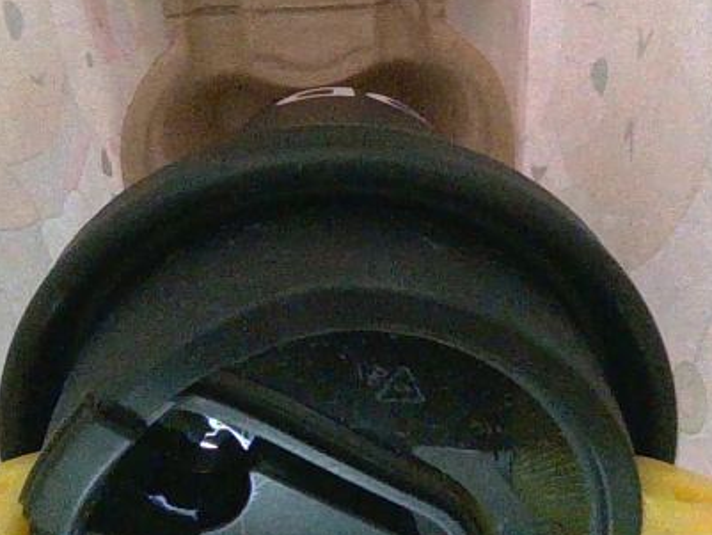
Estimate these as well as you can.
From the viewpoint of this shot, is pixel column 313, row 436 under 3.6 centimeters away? no
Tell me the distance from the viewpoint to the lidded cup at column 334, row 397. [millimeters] approximately 74 millimeters
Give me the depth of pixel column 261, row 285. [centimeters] approximately 7 centimeters
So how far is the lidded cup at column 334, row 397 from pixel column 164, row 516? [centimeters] approximately 2 centimeters
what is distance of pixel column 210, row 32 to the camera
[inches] approximately 8 inches
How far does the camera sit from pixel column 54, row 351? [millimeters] approximately 86 millimeters
